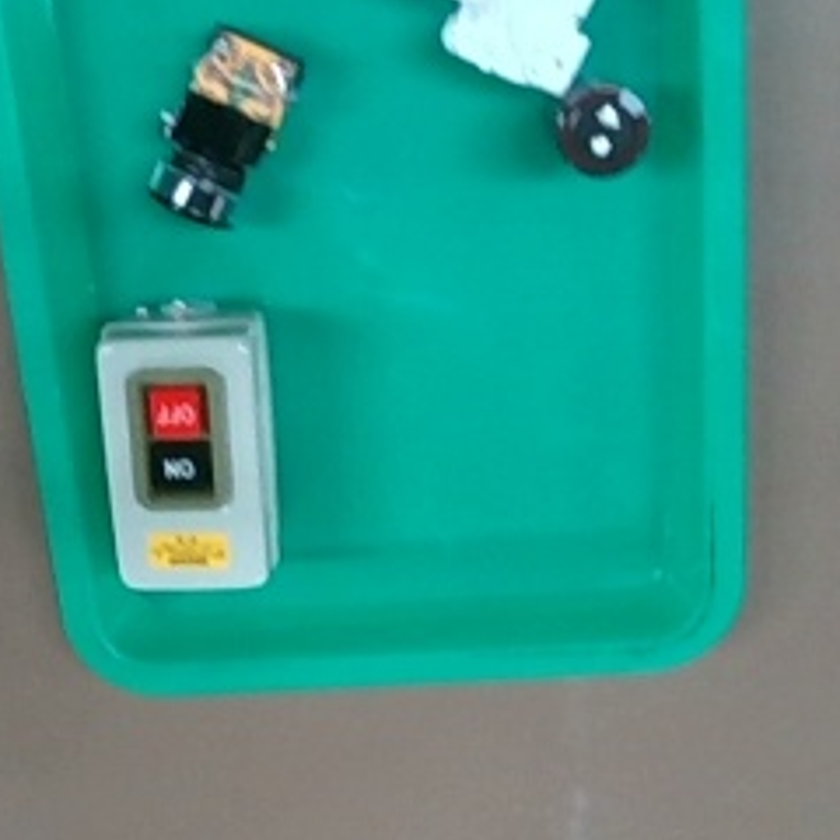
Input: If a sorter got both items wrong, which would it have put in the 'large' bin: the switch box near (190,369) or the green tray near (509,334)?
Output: The switch box
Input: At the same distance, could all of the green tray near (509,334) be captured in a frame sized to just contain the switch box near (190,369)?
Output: No
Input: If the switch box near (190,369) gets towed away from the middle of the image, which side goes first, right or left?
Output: Left
